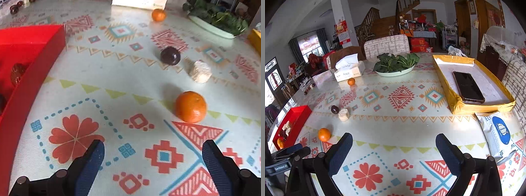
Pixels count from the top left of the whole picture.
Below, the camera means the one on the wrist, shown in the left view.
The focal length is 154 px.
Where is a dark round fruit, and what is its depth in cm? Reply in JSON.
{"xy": [170, 55], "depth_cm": 20.8}
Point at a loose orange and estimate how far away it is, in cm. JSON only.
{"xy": [191, 106], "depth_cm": 15.0}
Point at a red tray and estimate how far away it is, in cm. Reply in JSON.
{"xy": [27, 71], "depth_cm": 11.2}
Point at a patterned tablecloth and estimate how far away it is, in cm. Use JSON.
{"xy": [129, 86], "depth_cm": 18.0}
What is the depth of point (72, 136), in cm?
12.7
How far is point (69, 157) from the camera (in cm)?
11.4
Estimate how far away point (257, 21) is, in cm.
219.9
